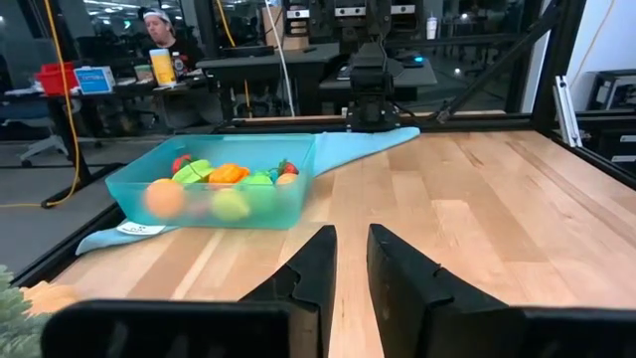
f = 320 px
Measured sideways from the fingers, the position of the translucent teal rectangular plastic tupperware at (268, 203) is 7.3cm to the left.
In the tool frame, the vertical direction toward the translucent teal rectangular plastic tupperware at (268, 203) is down.
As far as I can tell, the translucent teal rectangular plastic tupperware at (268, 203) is 38.4cm from the camera.
